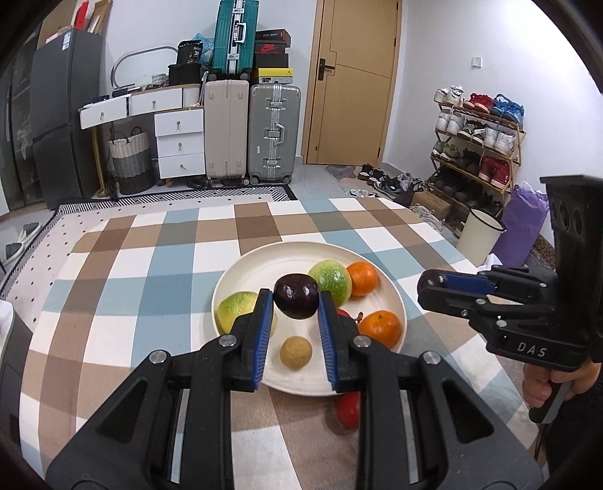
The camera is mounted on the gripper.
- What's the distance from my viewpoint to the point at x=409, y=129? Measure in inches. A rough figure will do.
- About 75 in from the camera.
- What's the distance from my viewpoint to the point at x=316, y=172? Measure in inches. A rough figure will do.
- About 80 in from the camera.
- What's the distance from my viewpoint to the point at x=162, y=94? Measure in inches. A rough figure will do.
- About 43 in from the camera.
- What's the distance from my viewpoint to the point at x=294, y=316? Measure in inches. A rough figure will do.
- About 5 in from the camera.
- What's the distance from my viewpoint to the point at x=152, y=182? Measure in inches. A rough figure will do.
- About 59 in from the camera.
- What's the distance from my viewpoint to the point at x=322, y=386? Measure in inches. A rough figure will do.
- About 6 in from the camera.
